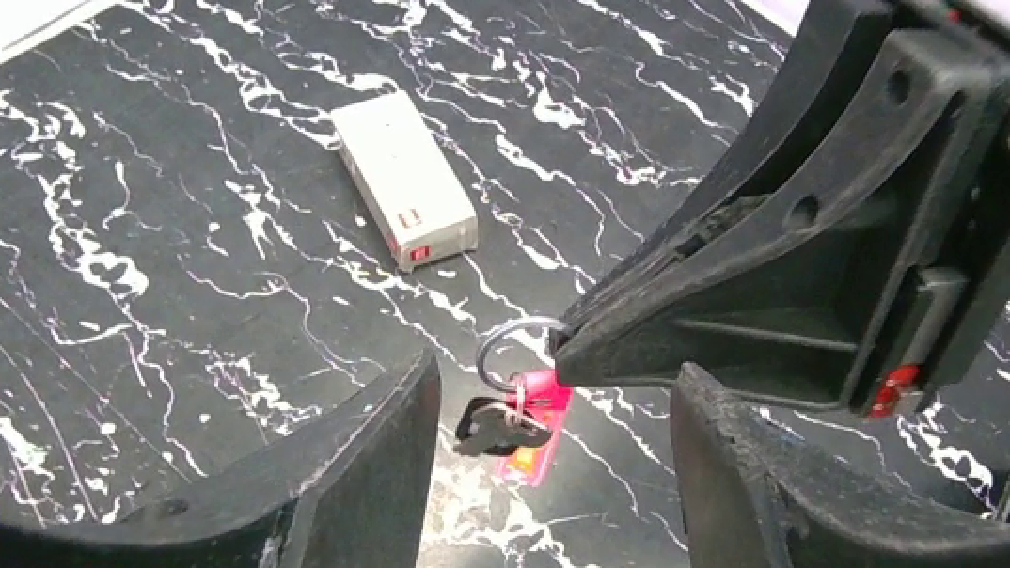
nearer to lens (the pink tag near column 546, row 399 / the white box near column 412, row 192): pink tag
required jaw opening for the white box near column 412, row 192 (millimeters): 56
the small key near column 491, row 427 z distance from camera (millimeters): 227
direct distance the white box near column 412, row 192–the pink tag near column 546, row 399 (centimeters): 28
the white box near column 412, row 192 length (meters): 0.12
